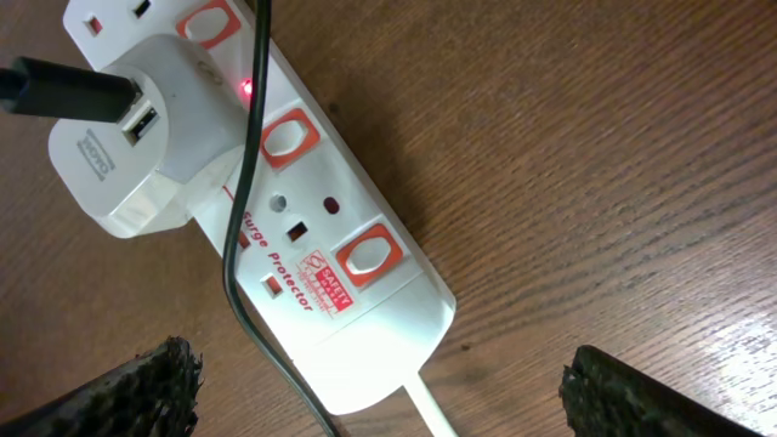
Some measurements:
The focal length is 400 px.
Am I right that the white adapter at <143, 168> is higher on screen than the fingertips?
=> yes
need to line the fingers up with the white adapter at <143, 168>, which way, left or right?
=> left
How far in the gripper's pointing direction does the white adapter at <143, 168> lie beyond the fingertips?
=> 2.0 in
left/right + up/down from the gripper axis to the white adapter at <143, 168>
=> 3.1 in to the left; 1.3 in up
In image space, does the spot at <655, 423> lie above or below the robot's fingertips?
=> below
